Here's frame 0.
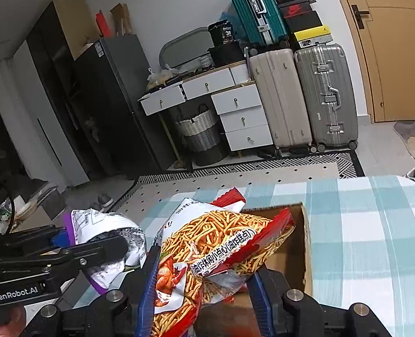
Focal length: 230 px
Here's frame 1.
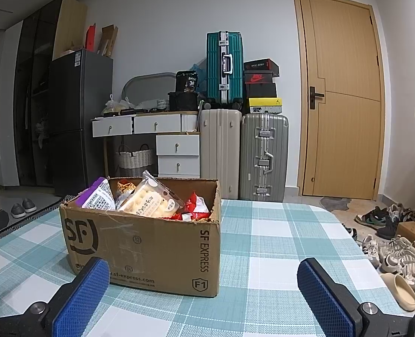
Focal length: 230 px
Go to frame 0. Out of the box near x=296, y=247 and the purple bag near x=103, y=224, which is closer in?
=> The purple bag.
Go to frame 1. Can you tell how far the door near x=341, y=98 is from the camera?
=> 2.10 m.
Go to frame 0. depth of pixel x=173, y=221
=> 0.12 m.
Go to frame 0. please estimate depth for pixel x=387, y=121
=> 1.73 m.
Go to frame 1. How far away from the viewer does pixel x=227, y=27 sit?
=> 2.13 m.
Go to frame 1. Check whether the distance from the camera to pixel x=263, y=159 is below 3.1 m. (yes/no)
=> Yes.
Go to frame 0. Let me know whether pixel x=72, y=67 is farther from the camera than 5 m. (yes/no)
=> No.
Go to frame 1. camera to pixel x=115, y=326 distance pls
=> 0.19 m.
